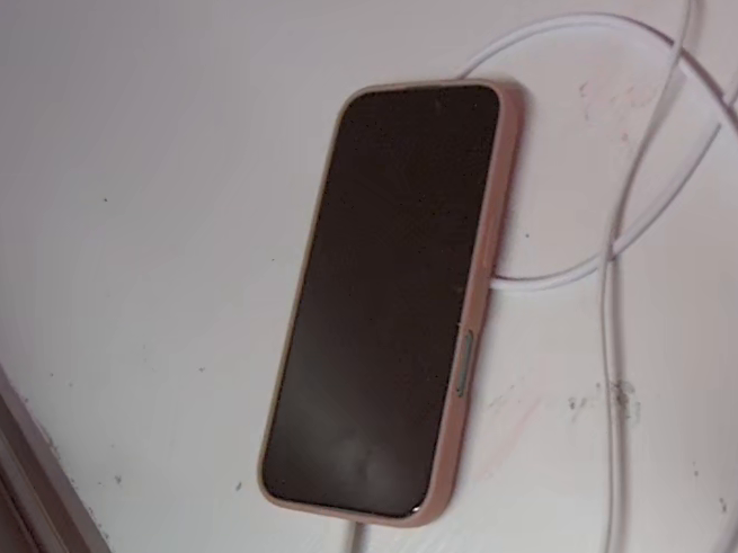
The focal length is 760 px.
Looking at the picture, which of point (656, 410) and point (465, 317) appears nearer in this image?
point (656, 410)

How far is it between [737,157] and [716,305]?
4.8 cm

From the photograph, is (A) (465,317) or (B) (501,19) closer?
(A) (465,317)

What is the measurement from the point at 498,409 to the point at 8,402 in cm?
23.6

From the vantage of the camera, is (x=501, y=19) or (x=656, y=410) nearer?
(x=656, y=410)

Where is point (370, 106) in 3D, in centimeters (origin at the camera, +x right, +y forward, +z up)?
(0.4, 31.3, 5.8)

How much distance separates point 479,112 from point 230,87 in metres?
0.137

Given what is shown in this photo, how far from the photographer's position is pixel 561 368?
0.797 ft

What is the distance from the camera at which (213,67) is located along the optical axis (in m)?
0.392

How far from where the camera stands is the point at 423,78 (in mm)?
321

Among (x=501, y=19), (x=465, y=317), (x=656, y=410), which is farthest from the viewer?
(x=501, y=19)

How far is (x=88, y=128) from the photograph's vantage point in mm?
426

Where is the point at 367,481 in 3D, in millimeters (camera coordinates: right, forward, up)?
(0, 258, -63)

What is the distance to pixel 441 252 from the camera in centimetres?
27.1

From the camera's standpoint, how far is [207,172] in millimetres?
370

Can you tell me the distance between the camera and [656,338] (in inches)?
8.96

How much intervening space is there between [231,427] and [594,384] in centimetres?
14.5

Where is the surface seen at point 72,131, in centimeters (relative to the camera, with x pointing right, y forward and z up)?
(-12.6, 43.2, 5.8)

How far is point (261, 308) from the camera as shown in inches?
12.86

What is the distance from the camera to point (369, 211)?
0.296 meters

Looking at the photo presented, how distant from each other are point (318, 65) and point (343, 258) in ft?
0.315

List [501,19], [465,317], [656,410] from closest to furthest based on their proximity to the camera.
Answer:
[656,410], [465,317], [501,19]

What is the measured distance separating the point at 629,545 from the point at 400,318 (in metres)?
0.107
